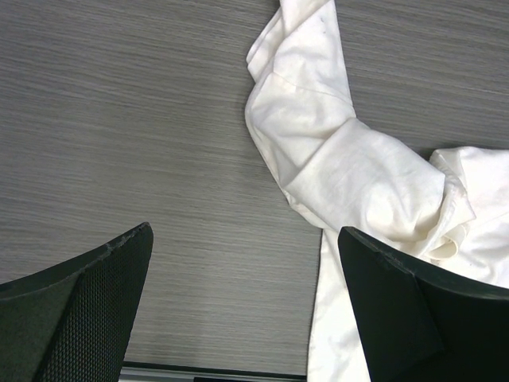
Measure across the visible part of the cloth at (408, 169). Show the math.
True size ~ 20.7 cm
Edge pixels: (287, 199), (492, 150)
Apparent size = sqrt((492 - 287)**2 + (199 - 150)**2) = 211 px
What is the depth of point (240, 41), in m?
0.289
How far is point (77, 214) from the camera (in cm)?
29.5
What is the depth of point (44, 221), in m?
0.293
